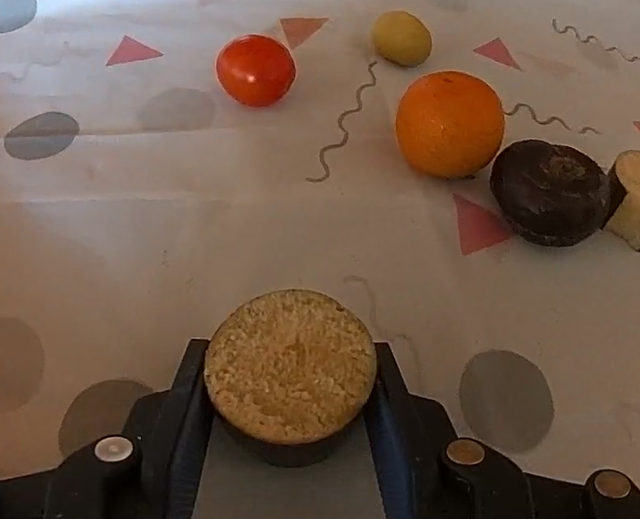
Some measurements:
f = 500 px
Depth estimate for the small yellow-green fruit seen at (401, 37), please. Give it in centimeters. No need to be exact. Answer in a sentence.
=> In this image, the depth of the small yellow-green fruit seen at (401, 37) is roughly 21 cm.
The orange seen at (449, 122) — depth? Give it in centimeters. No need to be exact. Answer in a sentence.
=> The camera is separated from the orange seen at (449, 122) by 16 cm.
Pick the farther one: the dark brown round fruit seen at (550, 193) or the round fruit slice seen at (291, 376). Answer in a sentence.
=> In terms of distance to the camera, between the dark brown round fruit seen at (550, 193) and the round fruit slice seen at (291, 376) the larger belongs to the dark brown round fruit.
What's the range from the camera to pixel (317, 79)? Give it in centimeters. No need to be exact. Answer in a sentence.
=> Measured from the camera, pixel (317, 79) is 20 cm away.
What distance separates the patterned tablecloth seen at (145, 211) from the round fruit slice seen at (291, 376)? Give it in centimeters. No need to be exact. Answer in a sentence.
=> The patterned tablecloth seen at (145, 211) and the round fruit slice seen at (291, 376) sit about 8 cm from each other.
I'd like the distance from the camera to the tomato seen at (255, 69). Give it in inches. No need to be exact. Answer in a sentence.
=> The depth of the tomato seen at (255, 69) is 7 in.
